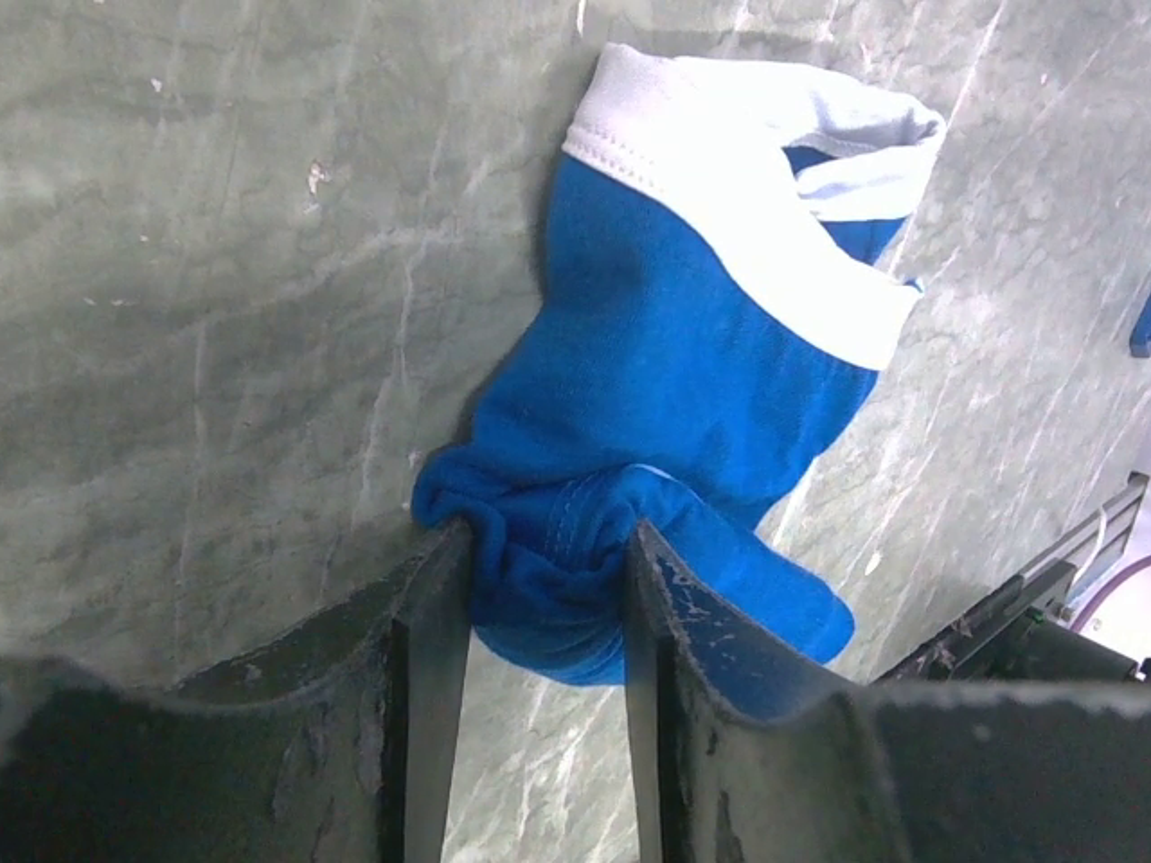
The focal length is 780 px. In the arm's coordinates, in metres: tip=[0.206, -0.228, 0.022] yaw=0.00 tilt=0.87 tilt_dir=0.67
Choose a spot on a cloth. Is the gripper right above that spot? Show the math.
Cloth: at (687, 376)
Going straight down, the gripper lands at: (545, 527)
Gap right in the picture ≈ 0.026 m
Gap up in the picture ≈ 0.027 m
Picture right, in the arm's axes = (cos(yaw), sin(yaw)) = (cos(0.00), sin(0.00)) = (1.000, 0.000)
Picture up, in the arm's axes = (-sin(yaw), cos(yaw)) = (0.000, 1.000)
Move = gap right * picture right + gap up * picture up = 0.026 * (1.000, 0.000) + 0.027 * (0.000, 1.000) = (0.026, 0.027) m
Target = tip + move = (0.206, -0.228) + (0.026, 0.027) = (0.232, -0.201) m
Distance to move = sqrt(0.026^2 + 0.027^2) = 0.037 m
Lined up (within 0.02 m)? 0.037 >= 0.02, so no
